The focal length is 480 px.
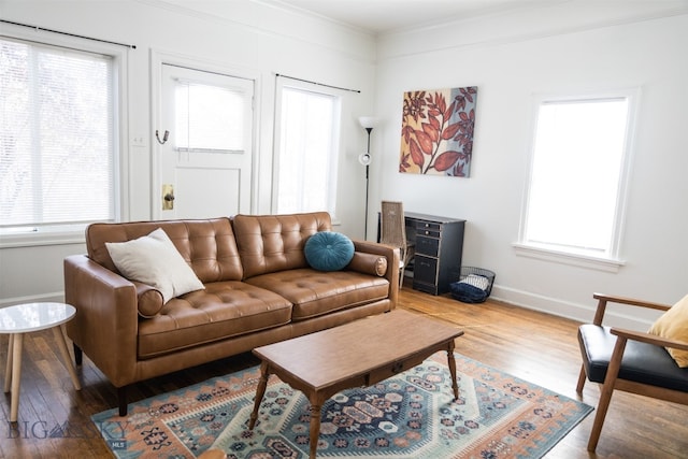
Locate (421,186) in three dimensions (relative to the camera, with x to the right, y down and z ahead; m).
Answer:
(0.92, -0.51, 5.64)

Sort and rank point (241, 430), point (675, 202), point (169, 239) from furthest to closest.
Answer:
point (675, 202)
point (169, 239)
point (241, 430)

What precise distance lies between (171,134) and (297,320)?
7.46 ft

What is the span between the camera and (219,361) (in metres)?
3.16

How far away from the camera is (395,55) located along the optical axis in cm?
585

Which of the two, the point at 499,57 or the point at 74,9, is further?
the point at 499,57

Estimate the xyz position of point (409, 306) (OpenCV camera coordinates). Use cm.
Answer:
(63, 75, 461)

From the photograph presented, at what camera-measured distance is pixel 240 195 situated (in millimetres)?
4973

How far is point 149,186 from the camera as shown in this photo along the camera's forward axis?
4.24 m

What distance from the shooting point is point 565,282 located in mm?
4508

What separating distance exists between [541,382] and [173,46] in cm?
398

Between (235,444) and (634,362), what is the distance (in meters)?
1.95

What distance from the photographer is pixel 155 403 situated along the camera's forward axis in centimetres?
256

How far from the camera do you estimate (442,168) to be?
5.38 metres

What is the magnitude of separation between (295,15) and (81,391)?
4138mm

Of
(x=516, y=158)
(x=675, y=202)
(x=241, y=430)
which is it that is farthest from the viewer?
(x=516, y=158)

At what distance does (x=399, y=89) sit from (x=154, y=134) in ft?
9.82

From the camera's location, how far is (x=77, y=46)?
3.70m

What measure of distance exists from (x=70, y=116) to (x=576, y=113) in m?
4.38

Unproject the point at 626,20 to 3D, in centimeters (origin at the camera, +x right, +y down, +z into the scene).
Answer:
(237, -175, 401)

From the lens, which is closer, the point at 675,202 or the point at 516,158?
the point at 675,202

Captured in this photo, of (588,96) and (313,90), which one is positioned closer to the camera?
(588,96)

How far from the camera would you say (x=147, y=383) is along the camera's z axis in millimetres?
2801
